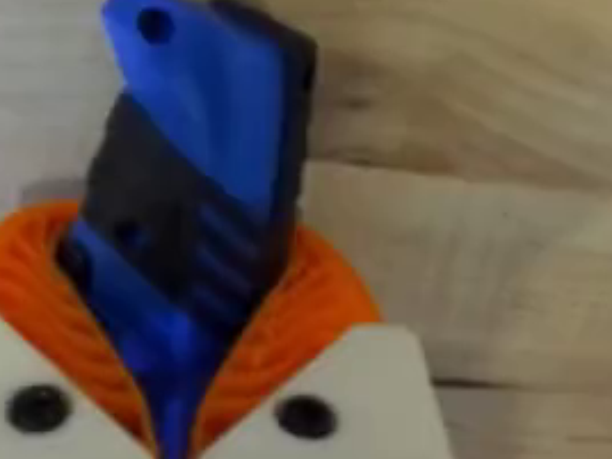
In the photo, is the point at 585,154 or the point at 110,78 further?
the point at 585,154

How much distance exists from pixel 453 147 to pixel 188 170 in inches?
2.94

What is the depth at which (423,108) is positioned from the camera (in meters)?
0.207

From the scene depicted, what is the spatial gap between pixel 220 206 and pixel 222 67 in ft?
0.093

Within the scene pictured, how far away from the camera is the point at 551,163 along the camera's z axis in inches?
8.67

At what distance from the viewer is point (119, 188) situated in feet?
0.556

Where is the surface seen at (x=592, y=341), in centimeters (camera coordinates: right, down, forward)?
(7.6, 3.0, 24.4)

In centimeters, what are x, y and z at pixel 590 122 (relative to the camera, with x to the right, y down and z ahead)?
(6.8, -2.7, 21.8)

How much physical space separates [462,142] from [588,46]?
0.036m

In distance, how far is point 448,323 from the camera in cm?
23.3

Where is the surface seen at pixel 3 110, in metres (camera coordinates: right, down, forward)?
(-0.070, -0.028, 0.185)

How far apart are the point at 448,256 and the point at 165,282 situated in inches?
3.37

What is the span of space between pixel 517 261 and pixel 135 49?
117mm

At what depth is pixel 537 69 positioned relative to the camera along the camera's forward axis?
0.210 metres

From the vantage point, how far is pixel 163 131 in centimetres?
16.8

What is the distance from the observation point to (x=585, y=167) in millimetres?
223

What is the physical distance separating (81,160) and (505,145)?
104mm

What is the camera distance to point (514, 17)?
8.00 inches

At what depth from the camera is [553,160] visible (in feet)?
0.722
